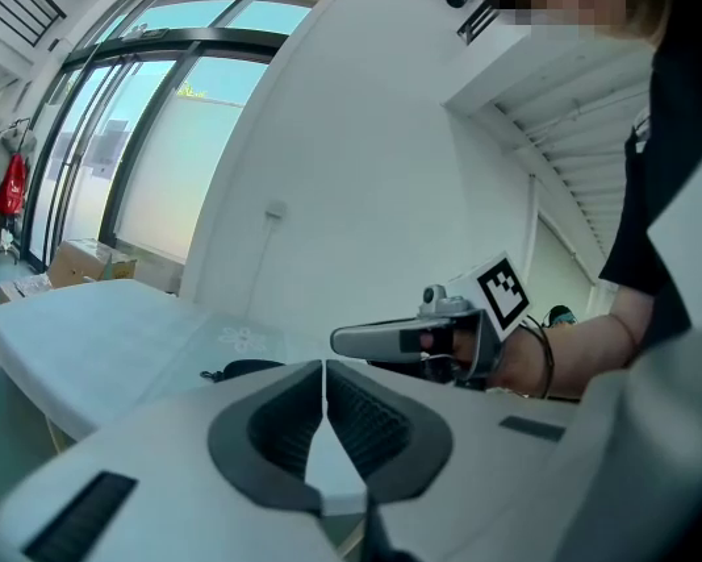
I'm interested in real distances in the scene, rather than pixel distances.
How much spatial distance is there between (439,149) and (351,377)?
148.8 centimetres

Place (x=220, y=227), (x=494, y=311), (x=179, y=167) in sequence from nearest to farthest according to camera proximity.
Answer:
(x=494, y=311) → (x=220, y=227) → (x=179, y=167)

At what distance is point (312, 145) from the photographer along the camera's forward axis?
2.967ft

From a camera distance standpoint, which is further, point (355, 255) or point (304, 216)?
point (355, 255)

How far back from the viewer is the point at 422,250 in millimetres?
1155

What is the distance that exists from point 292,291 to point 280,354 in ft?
1.507

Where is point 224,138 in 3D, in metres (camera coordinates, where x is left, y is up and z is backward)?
(0.873, 0.999, -1.016)

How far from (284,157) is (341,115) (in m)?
0.430

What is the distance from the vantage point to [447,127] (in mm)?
1112

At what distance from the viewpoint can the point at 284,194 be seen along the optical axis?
35.75 inches

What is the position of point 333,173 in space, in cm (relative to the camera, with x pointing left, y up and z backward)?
(8.4, 57.1, -95.8)

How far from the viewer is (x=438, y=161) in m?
1.118

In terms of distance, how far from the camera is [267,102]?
2.600ft

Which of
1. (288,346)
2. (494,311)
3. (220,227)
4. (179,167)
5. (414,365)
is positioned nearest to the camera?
(494,311)

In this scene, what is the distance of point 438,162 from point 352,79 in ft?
2.515

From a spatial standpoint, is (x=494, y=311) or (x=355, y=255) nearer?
(x=494, y=311)

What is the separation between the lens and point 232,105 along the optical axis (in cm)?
98.4

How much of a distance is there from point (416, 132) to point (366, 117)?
340mm

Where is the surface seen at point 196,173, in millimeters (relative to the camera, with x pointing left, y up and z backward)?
(1062, 744, -1011)

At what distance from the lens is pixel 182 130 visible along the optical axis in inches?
35.82

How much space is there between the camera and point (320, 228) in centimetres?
98.2

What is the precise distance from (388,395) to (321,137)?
3.891ft

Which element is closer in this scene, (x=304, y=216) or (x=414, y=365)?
(x=414, y=365)
